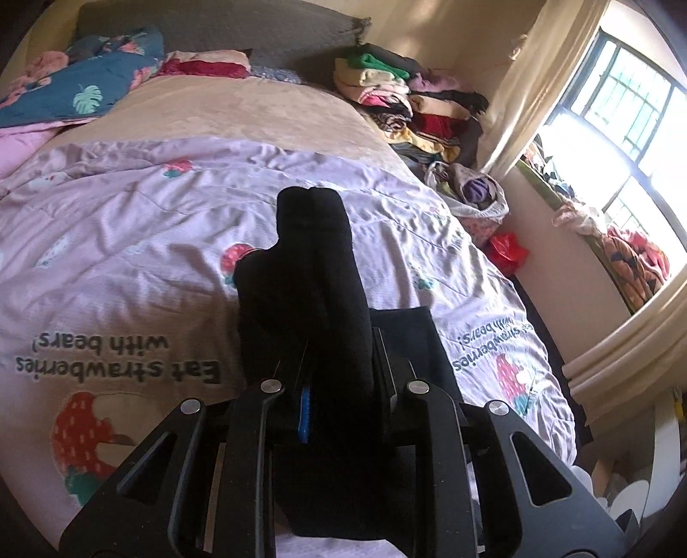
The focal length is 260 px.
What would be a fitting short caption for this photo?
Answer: Gripper over black fabric on a bed
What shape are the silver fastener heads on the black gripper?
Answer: The silver fastener heads are round.
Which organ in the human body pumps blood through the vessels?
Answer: The heart pumps blood through the vessels.
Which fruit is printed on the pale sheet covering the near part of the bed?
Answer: Strawberries
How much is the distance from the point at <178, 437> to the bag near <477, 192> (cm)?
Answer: about 161.6 centimetres
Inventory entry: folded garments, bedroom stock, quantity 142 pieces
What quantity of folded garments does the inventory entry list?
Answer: The entry lists 142 pieces of folded garments.
